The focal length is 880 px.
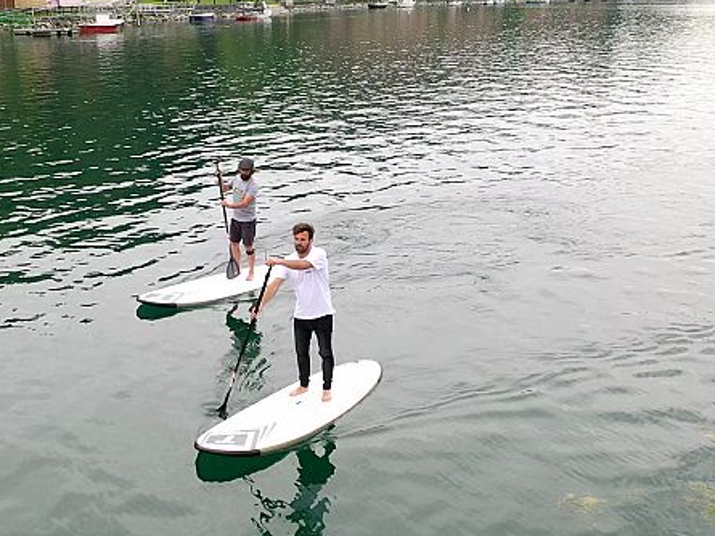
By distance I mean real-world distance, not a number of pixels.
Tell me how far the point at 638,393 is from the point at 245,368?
23.3 ft

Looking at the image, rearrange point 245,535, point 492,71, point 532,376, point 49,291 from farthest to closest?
1. point 492,71
2. point 49,291
3. point 532,376
4. point 245,535

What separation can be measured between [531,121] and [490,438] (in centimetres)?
3320

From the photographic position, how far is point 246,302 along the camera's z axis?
64.4 feet

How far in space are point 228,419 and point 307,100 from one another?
39927 mm

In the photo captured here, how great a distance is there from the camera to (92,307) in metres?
19.1

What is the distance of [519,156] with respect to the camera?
3599cm

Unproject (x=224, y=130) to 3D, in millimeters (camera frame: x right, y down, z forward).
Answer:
(-6409, -6601, 41494)

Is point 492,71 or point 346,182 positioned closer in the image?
point 346,182

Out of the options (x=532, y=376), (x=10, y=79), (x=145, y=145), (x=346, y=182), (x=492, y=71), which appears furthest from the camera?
(x=492, y=71)

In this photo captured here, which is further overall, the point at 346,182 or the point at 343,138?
the point at 343,138

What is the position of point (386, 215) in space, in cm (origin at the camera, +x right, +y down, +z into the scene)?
(87, -160, 2683)

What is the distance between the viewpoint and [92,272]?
21341 mm

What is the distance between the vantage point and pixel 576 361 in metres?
17.2

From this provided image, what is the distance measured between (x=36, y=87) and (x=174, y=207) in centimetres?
3174

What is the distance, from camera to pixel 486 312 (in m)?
19.5

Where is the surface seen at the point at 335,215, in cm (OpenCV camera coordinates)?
(-70, -160, 2674)

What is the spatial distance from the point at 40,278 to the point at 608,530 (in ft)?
47.0

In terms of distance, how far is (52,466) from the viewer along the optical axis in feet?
42.9

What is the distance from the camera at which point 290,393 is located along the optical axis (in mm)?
14898

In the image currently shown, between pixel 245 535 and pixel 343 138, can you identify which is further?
pixel 343 138

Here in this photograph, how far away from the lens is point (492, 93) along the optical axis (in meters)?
56.0

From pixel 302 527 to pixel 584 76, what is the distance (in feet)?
197
